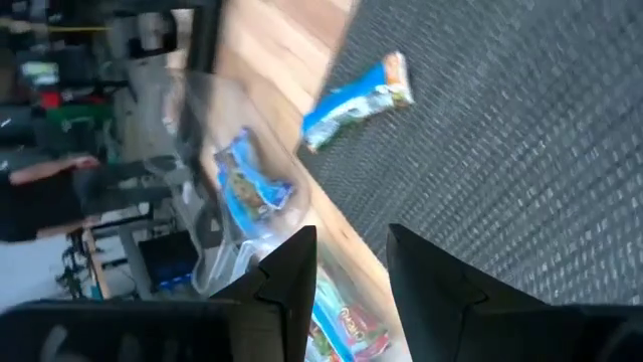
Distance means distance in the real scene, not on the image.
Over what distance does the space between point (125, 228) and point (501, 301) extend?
13.438 ft

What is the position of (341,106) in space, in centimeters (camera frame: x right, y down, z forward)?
(1.5, -6.6, 27.7)

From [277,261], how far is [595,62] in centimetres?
19.1

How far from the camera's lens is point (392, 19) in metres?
0.25

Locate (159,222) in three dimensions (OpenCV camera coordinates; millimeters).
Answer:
(-1883, 445, 3710)

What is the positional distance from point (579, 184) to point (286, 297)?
0.19 m

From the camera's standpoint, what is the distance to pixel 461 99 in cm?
22.0

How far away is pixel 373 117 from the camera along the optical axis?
0.28m

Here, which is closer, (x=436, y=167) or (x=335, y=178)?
(x=436, y=167)

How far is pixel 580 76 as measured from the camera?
170mm

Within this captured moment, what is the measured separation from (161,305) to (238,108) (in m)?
0.44

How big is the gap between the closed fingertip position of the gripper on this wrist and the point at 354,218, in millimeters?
211

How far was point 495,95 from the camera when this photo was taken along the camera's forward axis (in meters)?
0.20

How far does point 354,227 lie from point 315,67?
16.4 cm

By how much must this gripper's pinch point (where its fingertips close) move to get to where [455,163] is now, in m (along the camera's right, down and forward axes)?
(0.084, -0.034, 0.121)

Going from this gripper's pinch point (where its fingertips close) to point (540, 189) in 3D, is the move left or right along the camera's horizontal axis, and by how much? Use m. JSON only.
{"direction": "right", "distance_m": 0.120}

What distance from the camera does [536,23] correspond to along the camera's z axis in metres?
0.18

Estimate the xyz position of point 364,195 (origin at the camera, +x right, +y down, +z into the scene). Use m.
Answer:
(0.038, 0.011, 0.304)

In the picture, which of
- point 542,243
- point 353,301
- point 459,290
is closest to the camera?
point 459,290

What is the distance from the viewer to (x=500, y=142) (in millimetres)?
206

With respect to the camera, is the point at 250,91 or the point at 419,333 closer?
the point at 419,333

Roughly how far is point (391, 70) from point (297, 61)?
13.7 cm

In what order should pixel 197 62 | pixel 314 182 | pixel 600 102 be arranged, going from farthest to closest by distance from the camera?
pixel 197 62
pixel 314 182
pixel 600 102

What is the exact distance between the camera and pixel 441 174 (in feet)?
0.79

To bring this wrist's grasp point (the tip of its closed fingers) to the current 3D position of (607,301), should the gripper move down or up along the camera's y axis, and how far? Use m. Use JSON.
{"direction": "down", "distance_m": 0.046}

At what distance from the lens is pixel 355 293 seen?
322 millimetres

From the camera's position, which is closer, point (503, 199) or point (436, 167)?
point (503, 199)
